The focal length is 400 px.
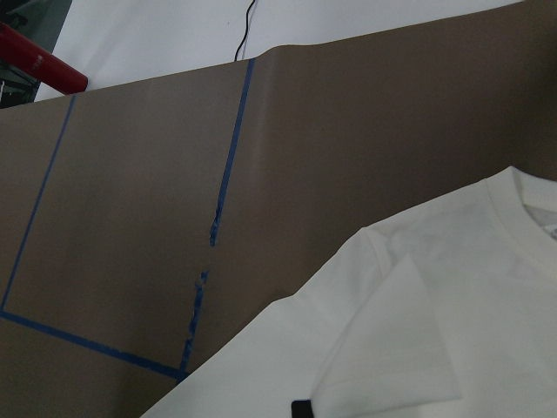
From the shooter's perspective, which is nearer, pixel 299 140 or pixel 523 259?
pixel 523 259

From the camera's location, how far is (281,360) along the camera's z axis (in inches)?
15.05

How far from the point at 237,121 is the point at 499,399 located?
394mm

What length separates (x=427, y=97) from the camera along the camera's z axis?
39.0 centimetres

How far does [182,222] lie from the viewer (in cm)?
50.4

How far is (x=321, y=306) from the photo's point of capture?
0.379m

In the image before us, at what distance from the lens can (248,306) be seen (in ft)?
1.374

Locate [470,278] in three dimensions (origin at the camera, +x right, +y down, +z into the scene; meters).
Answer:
(0.154, 0.057, 0.324)

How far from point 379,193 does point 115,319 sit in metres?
0.363

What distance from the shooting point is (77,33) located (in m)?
0.967

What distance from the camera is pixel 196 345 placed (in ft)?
1.433

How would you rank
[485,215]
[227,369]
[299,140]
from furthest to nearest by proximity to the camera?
[299,140] > [227,369] > [485,215]

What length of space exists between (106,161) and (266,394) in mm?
433

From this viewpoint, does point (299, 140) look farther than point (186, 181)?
No

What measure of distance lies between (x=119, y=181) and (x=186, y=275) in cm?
21.0

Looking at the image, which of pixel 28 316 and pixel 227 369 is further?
pixel 28 316

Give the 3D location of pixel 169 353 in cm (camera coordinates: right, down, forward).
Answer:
(-12.4, 16.3, 45.2)

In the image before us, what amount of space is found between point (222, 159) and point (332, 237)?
0.185 meters

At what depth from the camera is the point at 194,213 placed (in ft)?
1.632

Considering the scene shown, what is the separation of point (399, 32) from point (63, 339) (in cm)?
57.2

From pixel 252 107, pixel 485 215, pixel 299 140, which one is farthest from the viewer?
pixel 252 107

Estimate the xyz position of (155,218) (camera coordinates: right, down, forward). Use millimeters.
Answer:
(-164, 14, 530)

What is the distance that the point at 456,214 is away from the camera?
345mm
